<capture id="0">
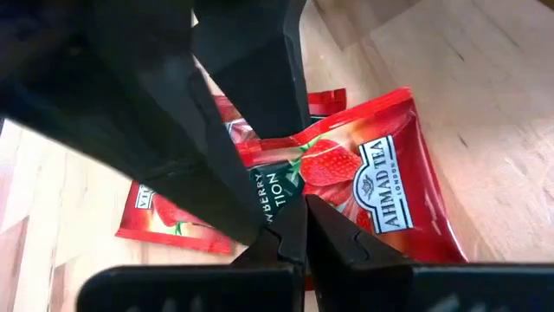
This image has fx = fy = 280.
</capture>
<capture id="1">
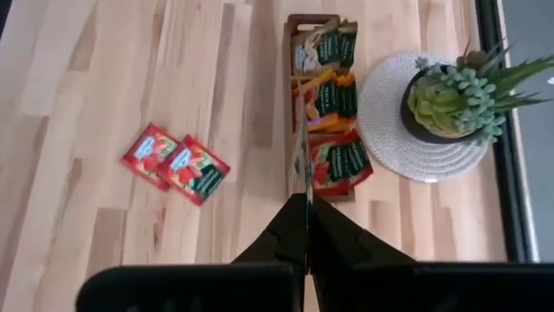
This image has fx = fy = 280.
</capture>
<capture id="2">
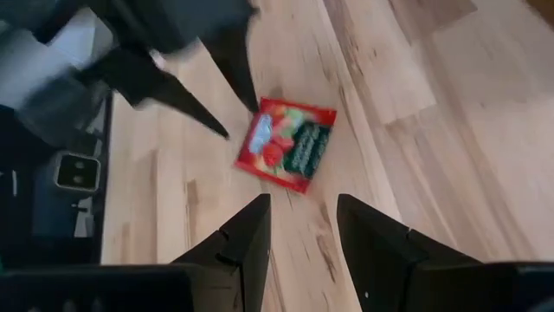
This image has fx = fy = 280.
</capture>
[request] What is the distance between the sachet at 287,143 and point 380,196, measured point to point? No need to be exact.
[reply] 0.08 m.
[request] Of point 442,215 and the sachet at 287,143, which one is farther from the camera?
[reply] The sachet at 287,143.
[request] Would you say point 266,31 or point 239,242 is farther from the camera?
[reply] Point 266,31.
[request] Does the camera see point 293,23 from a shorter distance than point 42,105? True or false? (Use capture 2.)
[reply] False.
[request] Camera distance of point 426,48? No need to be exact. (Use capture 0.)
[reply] 0.10 m.
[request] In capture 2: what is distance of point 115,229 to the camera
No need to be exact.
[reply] 0.31 m.
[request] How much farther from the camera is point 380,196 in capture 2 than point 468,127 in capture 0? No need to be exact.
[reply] 0.09 m.
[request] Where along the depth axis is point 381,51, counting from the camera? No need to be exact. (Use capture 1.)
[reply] 0.42 m.
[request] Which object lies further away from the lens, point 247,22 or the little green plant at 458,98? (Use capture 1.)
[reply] Point 247,22.
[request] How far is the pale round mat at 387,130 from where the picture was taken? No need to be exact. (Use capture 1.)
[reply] 0.39 m.
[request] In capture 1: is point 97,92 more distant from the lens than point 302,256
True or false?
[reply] True.
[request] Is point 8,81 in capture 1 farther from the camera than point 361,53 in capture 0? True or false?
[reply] True.
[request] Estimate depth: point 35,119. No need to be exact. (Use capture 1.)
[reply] 0.38 m.
